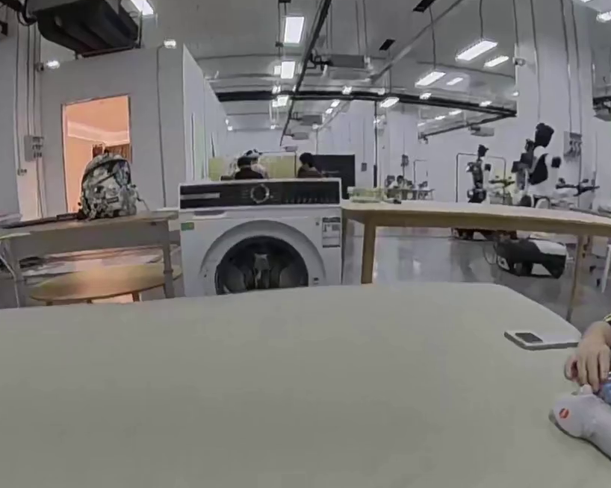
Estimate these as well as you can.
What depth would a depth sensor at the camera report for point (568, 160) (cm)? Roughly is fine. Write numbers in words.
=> Five hundred sixty-nine centimetres.
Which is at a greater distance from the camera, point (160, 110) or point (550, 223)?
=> Point (160, 110).
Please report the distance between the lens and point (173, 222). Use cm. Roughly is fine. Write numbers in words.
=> One hundred fifty-six centimetres.
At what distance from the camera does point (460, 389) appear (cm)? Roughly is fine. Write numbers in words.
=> Fifty-two centimetres.
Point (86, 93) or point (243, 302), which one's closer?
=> Point (243, 302).
